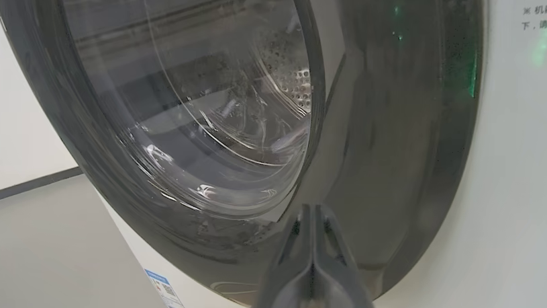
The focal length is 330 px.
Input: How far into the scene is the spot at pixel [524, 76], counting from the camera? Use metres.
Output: 0.141 m, roughly.
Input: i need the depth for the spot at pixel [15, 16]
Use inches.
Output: Roughly 13.6 in.
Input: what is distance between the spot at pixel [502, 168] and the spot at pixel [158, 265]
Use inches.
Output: It comes to 18.8 in.
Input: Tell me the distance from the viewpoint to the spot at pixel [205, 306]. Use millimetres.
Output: Approximately 477 mm.
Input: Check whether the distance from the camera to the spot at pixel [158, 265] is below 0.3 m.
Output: No
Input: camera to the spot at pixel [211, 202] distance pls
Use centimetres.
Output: Roughly 36.7 cm.
